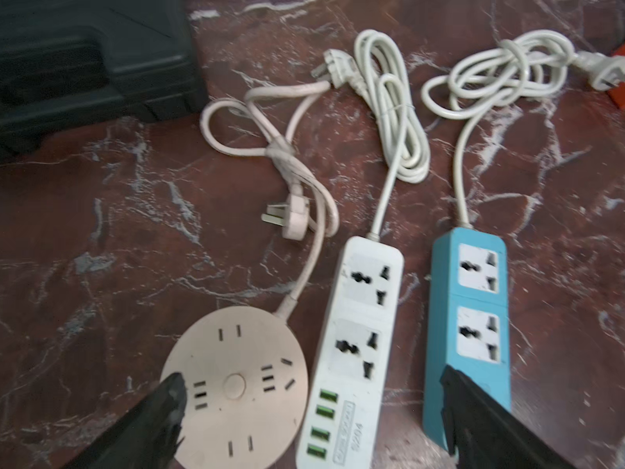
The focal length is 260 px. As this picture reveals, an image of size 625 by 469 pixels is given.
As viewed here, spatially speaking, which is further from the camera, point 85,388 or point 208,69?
point 208,69

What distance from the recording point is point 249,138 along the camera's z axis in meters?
0.274

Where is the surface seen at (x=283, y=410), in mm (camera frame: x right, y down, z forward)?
(-20, 112, 179)

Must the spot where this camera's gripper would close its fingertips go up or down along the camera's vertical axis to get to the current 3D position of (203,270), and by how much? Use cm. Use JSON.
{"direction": "up", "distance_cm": 2.1}

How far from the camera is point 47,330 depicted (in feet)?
0.685

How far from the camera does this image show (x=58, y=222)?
23.4 cm

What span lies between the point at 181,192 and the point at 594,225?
1.385 feet

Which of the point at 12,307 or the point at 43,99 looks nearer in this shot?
the point at 12,307

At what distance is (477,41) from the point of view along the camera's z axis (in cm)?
34.2

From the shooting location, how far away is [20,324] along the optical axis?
209mm

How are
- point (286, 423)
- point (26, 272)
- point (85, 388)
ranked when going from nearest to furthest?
point (286, 423) → point (85, 388) → point (26, 272)

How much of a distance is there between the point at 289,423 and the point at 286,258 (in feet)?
0.385

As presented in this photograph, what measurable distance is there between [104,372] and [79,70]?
241 mm

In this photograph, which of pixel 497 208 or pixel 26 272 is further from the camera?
pixel 497 208

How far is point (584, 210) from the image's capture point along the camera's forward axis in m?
0.277

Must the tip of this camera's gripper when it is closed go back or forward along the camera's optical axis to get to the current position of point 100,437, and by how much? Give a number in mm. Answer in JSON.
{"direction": "back", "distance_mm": 29}

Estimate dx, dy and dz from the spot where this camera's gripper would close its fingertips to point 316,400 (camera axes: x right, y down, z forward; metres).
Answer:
(0.002, 0.057, 0.086)

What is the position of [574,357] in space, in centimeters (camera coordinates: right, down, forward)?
(23.4, 10.2, 23.2)

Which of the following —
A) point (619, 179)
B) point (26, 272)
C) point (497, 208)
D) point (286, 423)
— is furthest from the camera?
point (619, 179)

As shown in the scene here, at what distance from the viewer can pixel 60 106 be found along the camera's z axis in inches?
8.68

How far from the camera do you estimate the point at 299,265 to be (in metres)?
0.239

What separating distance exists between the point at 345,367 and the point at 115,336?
0.184 meters

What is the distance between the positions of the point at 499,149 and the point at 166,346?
0.380m

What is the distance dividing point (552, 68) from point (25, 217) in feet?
1.948

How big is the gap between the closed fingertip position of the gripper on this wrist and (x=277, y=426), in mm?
109

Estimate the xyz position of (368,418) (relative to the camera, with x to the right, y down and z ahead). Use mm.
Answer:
(39, 118, 180)

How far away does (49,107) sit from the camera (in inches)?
8.63
